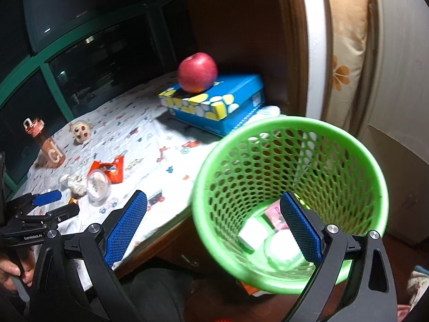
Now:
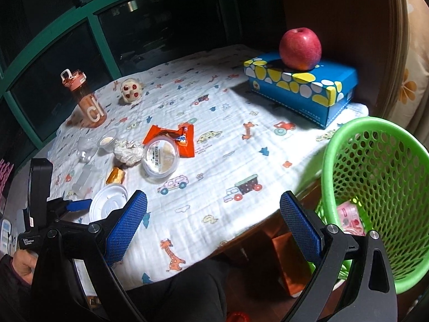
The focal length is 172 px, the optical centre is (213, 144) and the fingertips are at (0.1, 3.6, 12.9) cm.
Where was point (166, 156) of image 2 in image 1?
[100, 184]
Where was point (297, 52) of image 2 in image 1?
[188, 79]
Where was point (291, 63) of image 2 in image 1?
[187, 89]
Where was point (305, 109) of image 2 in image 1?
[207, 126]
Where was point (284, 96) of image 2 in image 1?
[190, 118]
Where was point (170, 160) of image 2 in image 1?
[103, 186]
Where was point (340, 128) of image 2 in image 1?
[225, 139]
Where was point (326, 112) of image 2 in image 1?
[221, 124]
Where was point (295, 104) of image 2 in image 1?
[200, 123]
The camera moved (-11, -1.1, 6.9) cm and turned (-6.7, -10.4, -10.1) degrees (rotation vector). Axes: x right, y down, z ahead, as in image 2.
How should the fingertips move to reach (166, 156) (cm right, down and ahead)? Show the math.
In image 1: (100, 184)
Lens distortion: too large to triangulate
Depth ≈ 26.9 cm
Right of the camera ≈ -7.5 cm
Down from the camera ≈ 1.9 cm
Offset = (right, down, depth) - fingertips = (-7.5, 1.9, 26.9) - (0.1, 3.6, 12.9) = (-7.6, -1.7, 14.0) cm
Would the fingertips close on that exact spot? no
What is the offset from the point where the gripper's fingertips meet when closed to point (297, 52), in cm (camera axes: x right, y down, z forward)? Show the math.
In image 1: (188, 79)
Lens distortion: too large to triangulate
Depth ≈ 23.9 cm
Right of the camera ≈ 14.4 cm
Down from the camera ≈ -15.7 cm
Offset = (right, down, depth) - fingertips = (14.4, -15.7, 23.9) - (0.1, 3.6, 12.9) = (14.3, -19.3, 11.0) cm
Would the fingertips close on that exact spot? no
